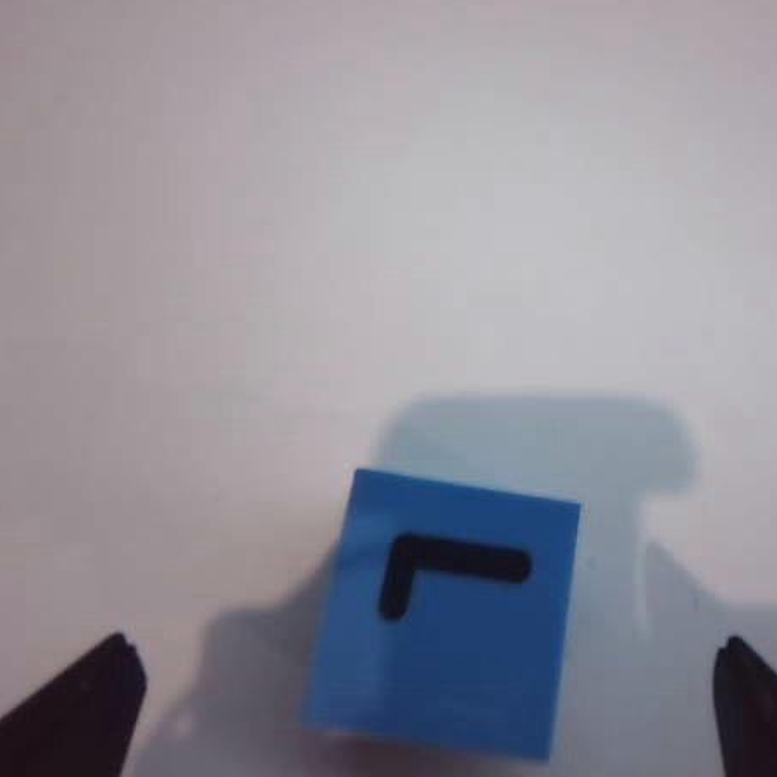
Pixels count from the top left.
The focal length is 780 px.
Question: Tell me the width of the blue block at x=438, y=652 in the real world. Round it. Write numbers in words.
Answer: five centimetres

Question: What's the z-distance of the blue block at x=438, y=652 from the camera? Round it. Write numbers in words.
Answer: sixteen centimetres

